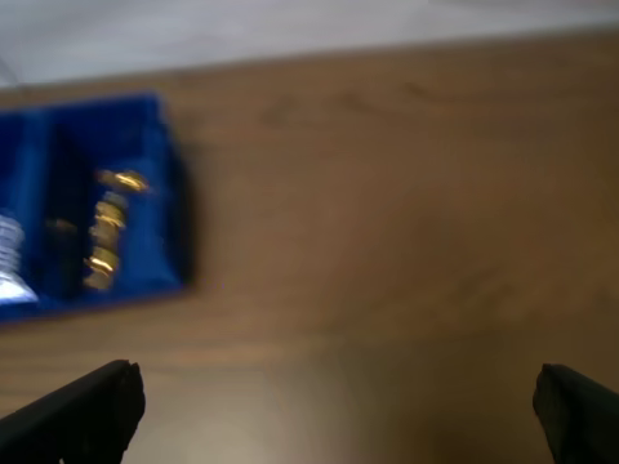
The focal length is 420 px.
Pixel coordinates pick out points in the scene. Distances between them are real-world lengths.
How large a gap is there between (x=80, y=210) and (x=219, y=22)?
0.24 metres

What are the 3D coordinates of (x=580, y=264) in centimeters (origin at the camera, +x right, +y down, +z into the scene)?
(25.0, 3.0, 36.8)

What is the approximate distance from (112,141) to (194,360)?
21.5 cm

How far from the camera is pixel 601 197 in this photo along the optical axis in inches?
15.80

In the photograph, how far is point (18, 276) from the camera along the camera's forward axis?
0.32 m

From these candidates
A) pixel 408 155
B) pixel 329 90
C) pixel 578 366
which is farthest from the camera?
pixel 329 90

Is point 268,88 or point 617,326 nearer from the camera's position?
point 617,326

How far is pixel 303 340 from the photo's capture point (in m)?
0.35

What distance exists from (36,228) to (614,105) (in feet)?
1.92

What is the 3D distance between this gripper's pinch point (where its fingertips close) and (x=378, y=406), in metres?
0.25

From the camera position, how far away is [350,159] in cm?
43.9

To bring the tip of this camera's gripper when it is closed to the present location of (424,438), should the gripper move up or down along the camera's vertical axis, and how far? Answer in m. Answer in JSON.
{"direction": "down", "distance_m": 0.123}

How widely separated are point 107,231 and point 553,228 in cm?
41.7

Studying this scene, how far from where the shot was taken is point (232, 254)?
0.39m

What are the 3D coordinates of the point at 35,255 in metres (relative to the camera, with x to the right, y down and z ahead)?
(-0.192, 0.017, 0.312)

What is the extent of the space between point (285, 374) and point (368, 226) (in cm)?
15.4

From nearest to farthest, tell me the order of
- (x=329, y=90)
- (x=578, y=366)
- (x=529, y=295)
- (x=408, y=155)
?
(x=578, y=366) < (x=529, y=295) < (x=408, y=155) < (x=329, y=90)

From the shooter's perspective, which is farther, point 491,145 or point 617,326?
point 491,145

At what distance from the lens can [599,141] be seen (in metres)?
0.44

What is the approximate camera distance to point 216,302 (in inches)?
14.57

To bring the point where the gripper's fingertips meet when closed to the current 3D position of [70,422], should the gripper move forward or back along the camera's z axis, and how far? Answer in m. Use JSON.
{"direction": "back", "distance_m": 0.024}

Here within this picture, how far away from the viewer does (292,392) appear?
329mm

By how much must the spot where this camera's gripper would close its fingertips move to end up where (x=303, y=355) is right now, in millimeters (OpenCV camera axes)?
(-12, 68, 244)

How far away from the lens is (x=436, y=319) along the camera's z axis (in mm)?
351

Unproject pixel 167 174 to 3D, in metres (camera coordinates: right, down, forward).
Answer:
(-0.115, -0.047, 0.354)

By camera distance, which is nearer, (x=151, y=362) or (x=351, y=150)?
(x=151, y=362)

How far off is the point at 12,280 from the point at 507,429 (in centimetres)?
38.3
